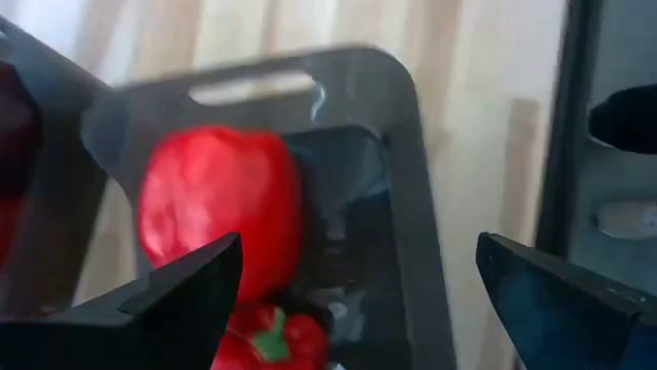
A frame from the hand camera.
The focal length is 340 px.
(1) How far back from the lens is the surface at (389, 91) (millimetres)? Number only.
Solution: 210
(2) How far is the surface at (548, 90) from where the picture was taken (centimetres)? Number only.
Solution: 20.2
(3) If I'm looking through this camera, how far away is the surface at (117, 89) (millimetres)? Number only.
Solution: 227
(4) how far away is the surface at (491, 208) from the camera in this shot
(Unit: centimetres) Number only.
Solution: 20.2
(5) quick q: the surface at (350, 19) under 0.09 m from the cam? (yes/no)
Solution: no
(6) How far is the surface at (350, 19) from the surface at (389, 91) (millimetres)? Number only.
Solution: 54
